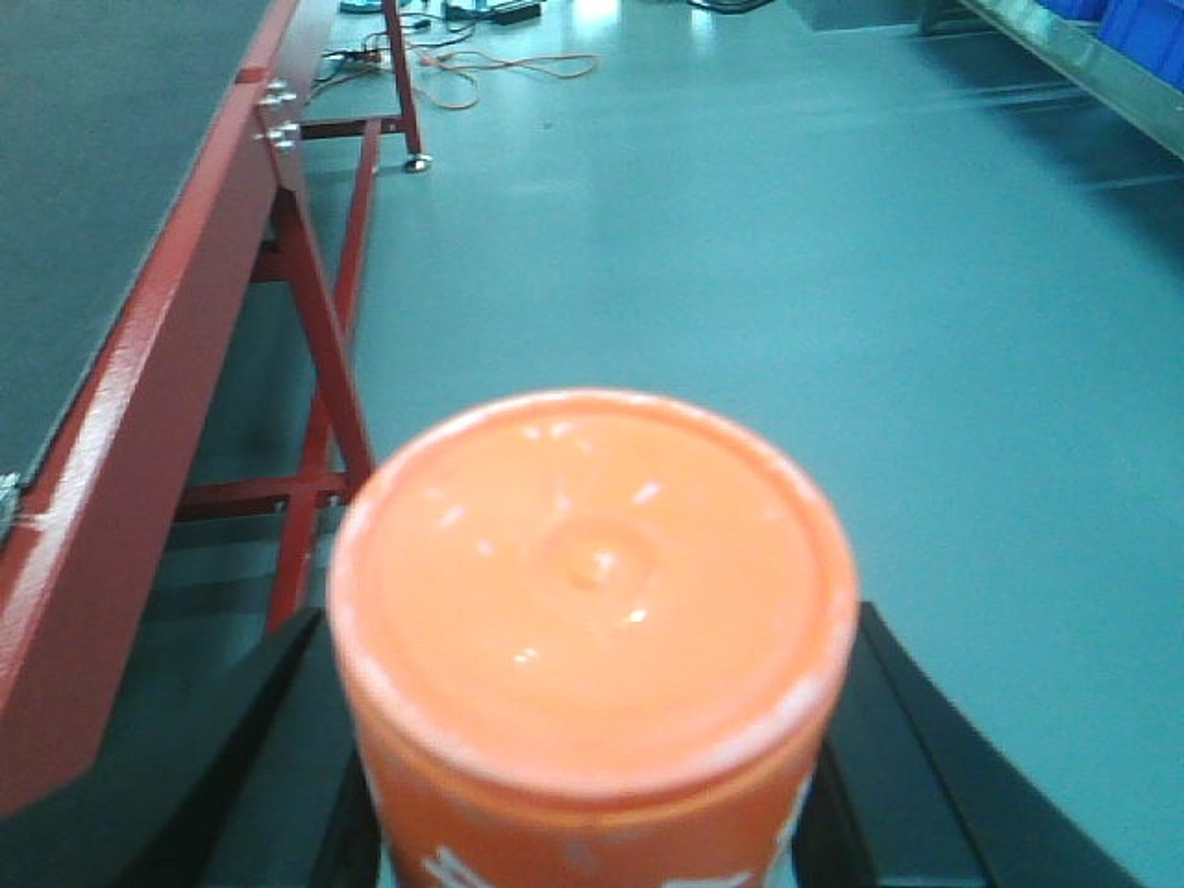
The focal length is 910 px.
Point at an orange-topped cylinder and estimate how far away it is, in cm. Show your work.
Position in the image: (598, 592)
Endpoints: (333, 639), (853, 639)
Size in the image = 853 − 333 = 520 px
True size ≈ 4.9 cm
Depth = focal length × true size / size in the image = 910 × 4.9 / 520 = 8.6 cm
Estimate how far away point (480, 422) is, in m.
0.107
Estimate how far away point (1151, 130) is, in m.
1.825
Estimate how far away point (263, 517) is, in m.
1.516
